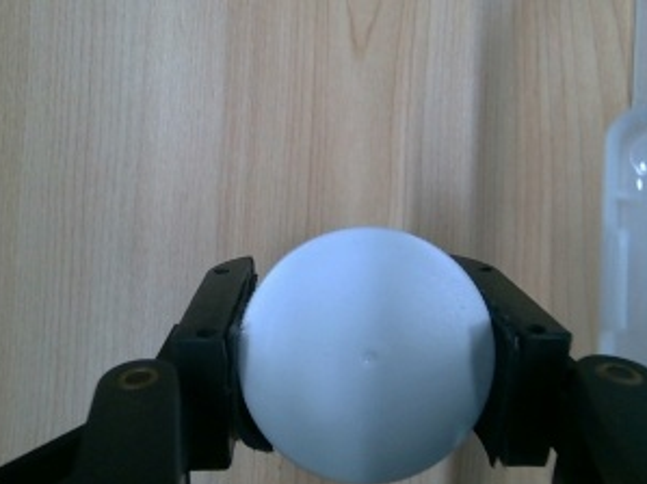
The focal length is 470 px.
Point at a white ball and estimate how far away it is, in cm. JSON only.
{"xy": [366, 368], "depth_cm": 7.6}
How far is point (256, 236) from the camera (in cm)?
14.6
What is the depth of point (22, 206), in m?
0.144
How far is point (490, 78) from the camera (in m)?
0.150
